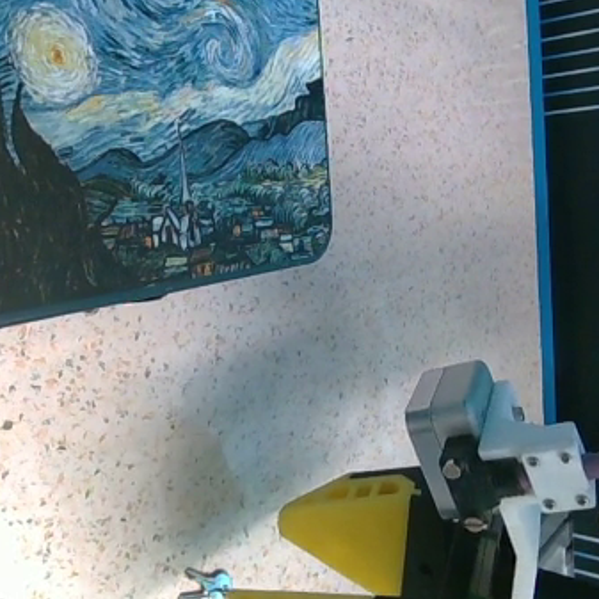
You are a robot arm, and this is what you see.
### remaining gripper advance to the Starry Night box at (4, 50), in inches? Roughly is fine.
3 inches

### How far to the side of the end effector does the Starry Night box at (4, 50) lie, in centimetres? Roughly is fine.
left by 6 centimetres

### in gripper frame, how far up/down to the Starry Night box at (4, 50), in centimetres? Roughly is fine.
up by 4 centimetres

